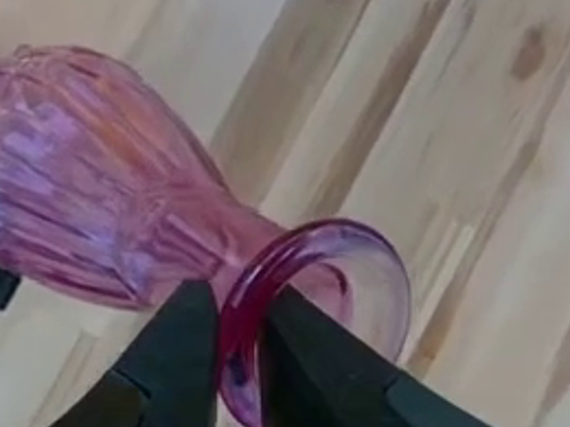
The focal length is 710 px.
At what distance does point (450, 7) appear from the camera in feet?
1.446

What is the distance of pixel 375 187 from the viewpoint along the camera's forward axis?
434mm

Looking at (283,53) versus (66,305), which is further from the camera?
(283,53)

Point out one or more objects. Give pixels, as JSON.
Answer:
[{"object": "tall pink vase", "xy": [108, 198]}]

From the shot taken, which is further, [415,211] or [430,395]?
[415,211]

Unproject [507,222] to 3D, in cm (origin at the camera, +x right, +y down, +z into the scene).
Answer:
(13.7, 0.5, 47.1)

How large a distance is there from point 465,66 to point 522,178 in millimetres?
81

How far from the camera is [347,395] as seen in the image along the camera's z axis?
72mm

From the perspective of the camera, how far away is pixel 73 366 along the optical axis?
0.376 m

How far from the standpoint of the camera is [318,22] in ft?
1.346

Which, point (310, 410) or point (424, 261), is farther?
point (424, 261)

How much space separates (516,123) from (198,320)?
1.354 ft

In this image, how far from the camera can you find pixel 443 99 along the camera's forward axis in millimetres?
445

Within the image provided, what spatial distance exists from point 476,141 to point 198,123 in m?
0.177

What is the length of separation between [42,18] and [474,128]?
1.002 feet

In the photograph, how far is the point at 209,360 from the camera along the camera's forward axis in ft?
0.256

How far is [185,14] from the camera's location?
1.248ft

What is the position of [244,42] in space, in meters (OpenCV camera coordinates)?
(-0.023, -0.095, 0.395)
